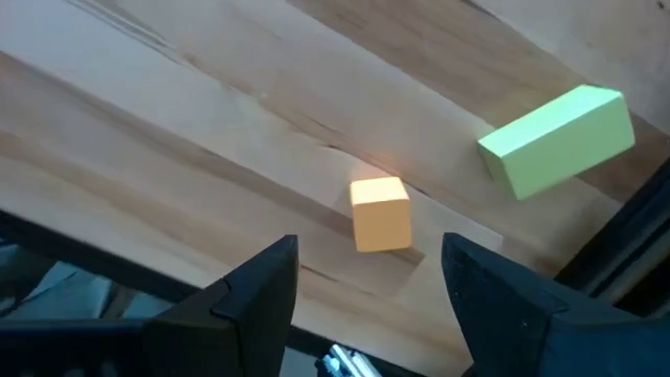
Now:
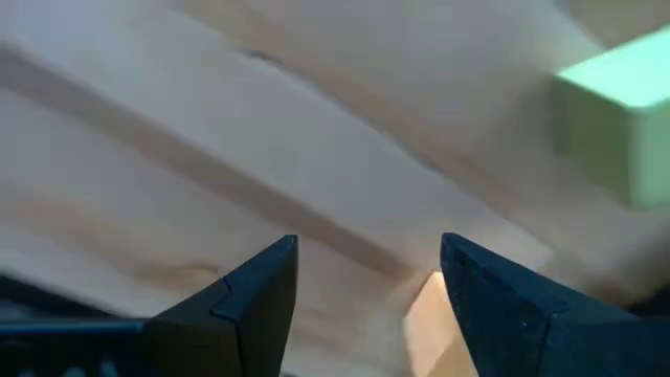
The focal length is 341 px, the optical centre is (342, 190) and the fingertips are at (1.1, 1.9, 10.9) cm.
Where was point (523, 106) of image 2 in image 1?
[465, 157]
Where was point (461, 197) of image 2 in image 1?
[442, 207]
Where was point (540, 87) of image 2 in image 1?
[472, 147]
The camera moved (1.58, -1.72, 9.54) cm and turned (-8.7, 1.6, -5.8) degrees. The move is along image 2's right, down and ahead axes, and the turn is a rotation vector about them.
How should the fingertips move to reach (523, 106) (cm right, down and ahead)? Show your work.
In image 1: (465, 157)
Lens distortion: small
With the camera's turn undone = (465, 157) rotated by (8.7, -1.6, 5.8) degrees = (462, 117)
Shift in x = 462 - 523 = -61 px
Pixels from centre = 462 - 342 = 120 px
Depth = (focal length * move right - pixels from centre * move ahead) / shift = (341 * 1.58 - 120 * 9.54) / (-61) = (538.78 - 1144.8) / (-61) = -606.02 / (-61) = 9.9 cm
Right of the camera = (x - centre x) * depth / focal length = (523 - 342) * 9.9 / 341 = 5.3 cm
Down from the camera = (y - centre y) * depth / focal length = (106 - 190) * 9.9 / 341 = -2.4 cm
Offset = (right, down, depth) - fingertips = (5.3, -2.4, 9.9) - (1.1, 1.9, 10.9) = (4.2, -4.3, -1.0) cm
Between the fingers? no
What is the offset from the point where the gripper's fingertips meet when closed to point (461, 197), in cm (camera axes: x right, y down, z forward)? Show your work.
In image 1: (442, 207)
Lens distortion: small
With the camera's turn undone = (442, 207) rotated by (8.7, -1.6, 5.8) degrees = (432, 165)
Shift in y = 165 - 197 = -32 px
Pixels from centre = 165 - 190 = -25 px
Depth = (focal length * move down - pixels from centre * move ahead) / shift = (341 * (-1.72) - (-25) * 9.54) / (-32) = (-586.52 - (-238.5)) / (-32) = -348.02 / (-32) = 10.9 cm
Right of the camera = (x - centre x) * depth / focal length = (461 - 342) * 10.9 / 341 = 3.8 cm
Down from the camera = (y - centre y) * depth / focal length = (197 - 190) * 10.9 / 341 = 0.2 cm
Offset = (right, down, depth) - fingertips = (3.8, 0.2, 10.9) - (1.1, 1.9, 10.9) = (2.7, -1.7, 0.0) cm
Between the fingers? maybe
